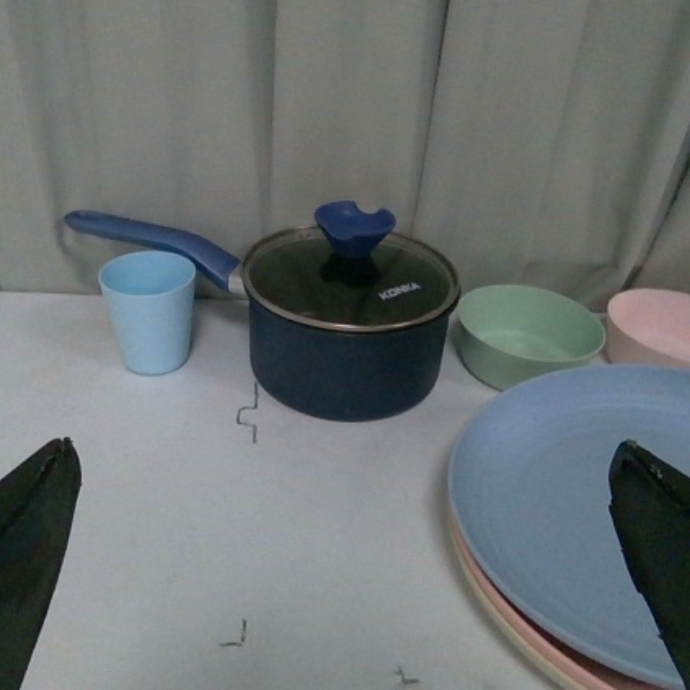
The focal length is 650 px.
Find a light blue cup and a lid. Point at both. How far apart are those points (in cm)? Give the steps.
Light blue cup: pixel (150, 307), depth ≈ 49.7 cm
Lid: pixel (393, 289), depth ≈ 48.1 cm
Gap across the image ≈ 18.3 cm
Depth gap = 49.7 - 48.1 = 1.6 cm
Distance = √(gap across the image² + depth gap²) = √(18.3² + 1.6²) = 18.4 cm
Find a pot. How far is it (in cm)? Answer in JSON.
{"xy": [314, 346], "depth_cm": 46.2}
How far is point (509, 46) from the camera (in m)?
0.484
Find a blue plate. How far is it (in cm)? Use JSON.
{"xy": [530, 457], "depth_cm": 44.8}
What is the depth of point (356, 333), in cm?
44.7
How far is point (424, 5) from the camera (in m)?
0.474
